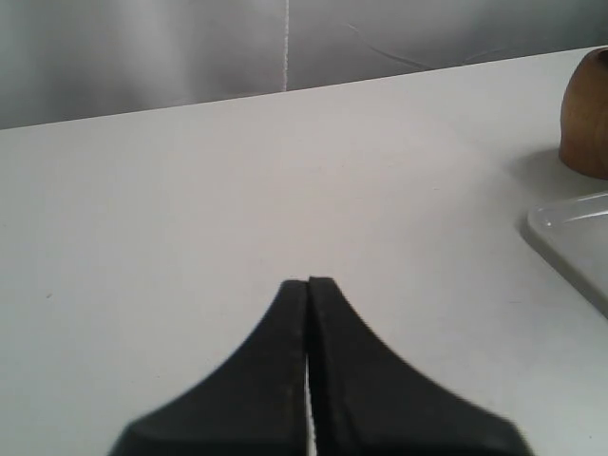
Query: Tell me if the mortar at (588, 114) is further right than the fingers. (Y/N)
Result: Y
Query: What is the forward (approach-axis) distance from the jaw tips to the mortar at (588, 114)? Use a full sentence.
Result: The fingertips would draw even with the mortar at (588, 114) after a forward move of 31.5 cm.
